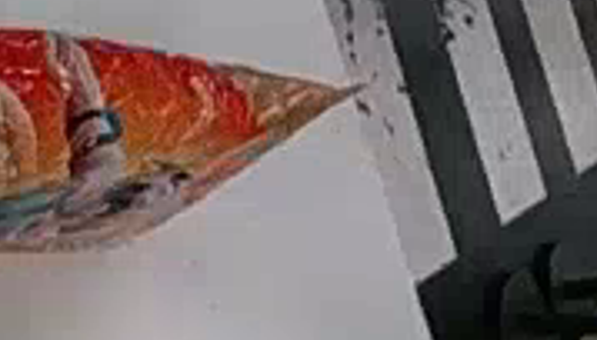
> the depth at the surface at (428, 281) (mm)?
approximately 2105mm
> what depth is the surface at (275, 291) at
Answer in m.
approximately 0.514m
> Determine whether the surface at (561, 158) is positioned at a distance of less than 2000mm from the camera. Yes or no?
no
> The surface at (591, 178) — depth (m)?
approximately 3.179m
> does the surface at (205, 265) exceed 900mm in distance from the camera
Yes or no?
no
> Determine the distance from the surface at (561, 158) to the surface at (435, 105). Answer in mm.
approximately 897mm
